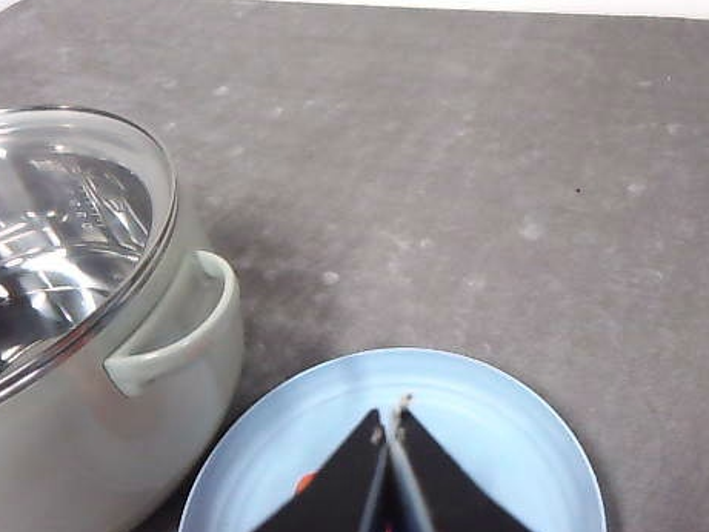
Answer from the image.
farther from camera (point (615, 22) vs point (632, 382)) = Point (615, 22).
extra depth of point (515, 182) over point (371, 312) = 7.6 cm.
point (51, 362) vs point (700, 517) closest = Point (51, 362).
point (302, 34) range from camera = 77.4 cm.
